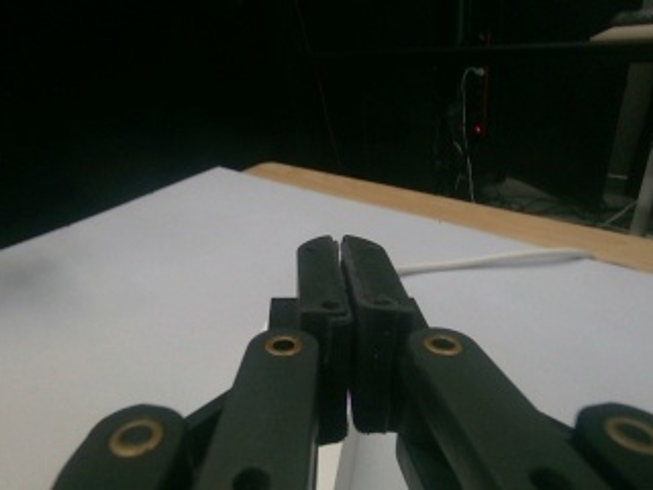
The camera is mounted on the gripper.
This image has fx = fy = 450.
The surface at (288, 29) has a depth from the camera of 128 cm.
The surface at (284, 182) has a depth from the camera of 67 cm.
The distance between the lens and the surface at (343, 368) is 8 cm.
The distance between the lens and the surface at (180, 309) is 37 cm.
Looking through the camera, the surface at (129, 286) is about 41 cm away.
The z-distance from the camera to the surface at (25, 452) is 25 cm.
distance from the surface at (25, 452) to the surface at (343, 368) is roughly 27 cm
